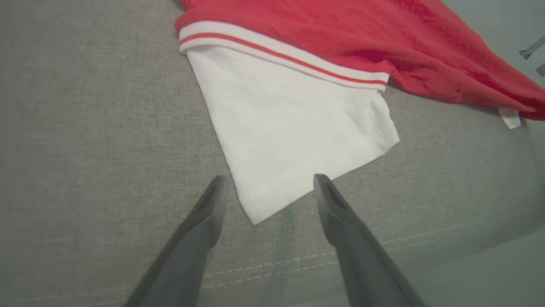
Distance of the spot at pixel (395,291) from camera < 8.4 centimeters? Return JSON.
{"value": true}

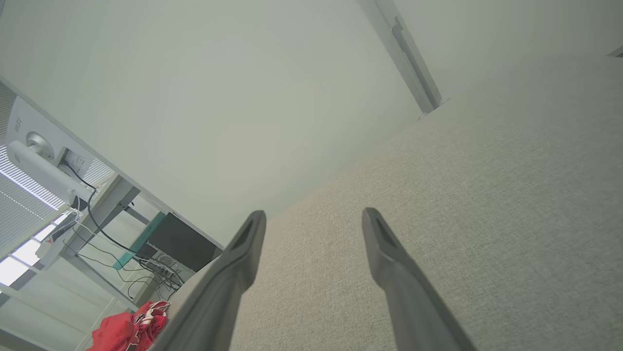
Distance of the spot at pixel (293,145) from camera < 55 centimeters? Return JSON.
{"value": false}

